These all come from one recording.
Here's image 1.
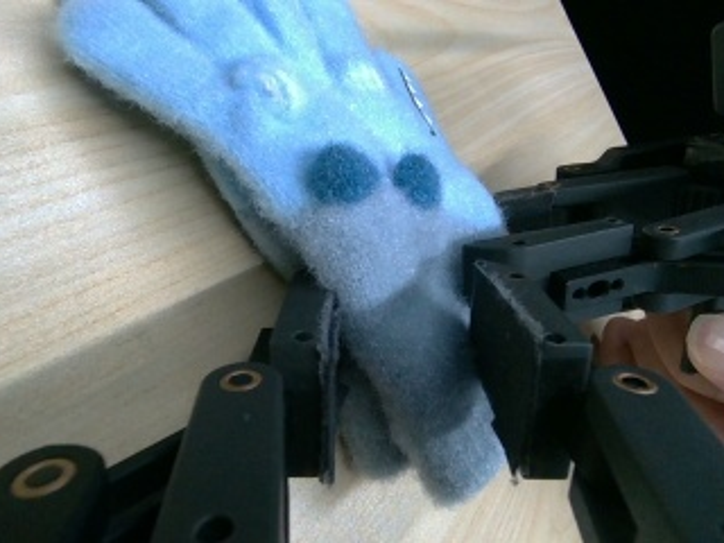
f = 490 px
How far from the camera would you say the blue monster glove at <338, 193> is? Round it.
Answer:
0.09 meters.
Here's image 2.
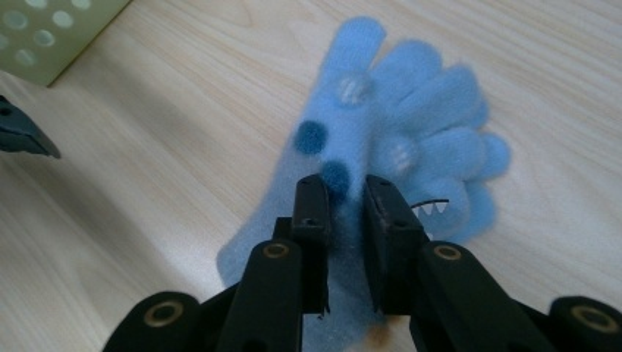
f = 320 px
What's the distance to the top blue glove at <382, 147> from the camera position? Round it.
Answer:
0.09 meters.
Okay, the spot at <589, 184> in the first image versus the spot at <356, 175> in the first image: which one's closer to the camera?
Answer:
The spot at <356, 175> in the first image.
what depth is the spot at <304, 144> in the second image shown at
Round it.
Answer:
0.09 meters.
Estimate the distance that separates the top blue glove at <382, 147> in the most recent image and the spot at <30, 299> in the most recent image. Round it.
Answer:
0.21 meters.
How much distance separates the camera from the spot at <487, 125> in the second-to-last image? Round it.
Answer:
0.21 meters.
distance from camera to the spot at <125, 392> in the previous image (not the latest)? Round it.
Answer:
0.08 meters.
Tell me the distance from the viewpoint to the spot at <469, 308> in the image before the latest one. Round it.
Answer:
0.10 meters.
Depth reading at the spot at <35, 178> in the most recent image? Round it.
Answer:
0.19 meters.
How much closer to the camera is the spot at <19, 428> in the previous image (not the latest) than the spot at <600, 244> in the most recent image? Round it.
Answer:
0.06 meters.
